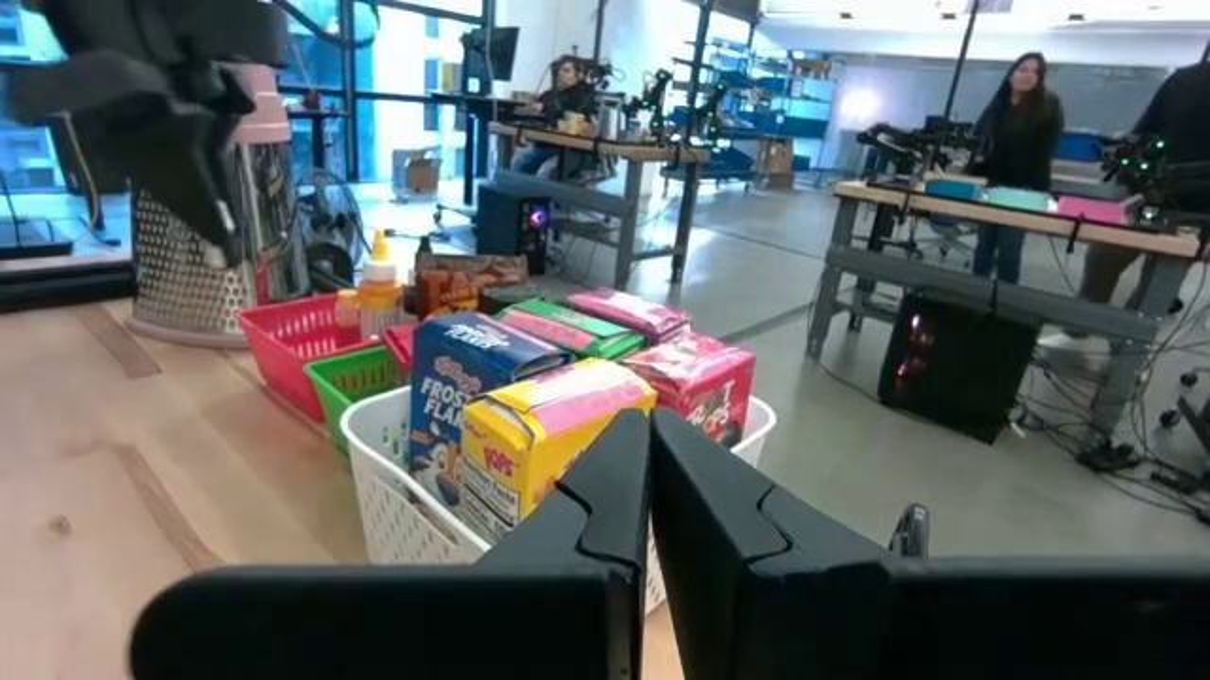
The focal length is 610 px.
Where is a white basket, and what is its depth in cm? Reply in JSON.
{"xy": [418, 535], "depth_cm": 25.3}
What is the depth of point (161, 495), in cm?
34.8
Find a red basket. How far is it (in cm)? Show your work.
Pixel: (292, 327)
Edge pixels: (268, 383), (335, 299)
Span in the image = √((335 − 268)² + (383 − 299)²) = 107 px
Physical span ≈ 8.8 cm
Depth = focal length × physical span ÷ span in the image = 610 × 8.8 ÷ 107 = 50.2 cm
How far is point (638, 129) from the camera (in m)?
2.586
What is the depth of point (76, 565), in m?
0.294
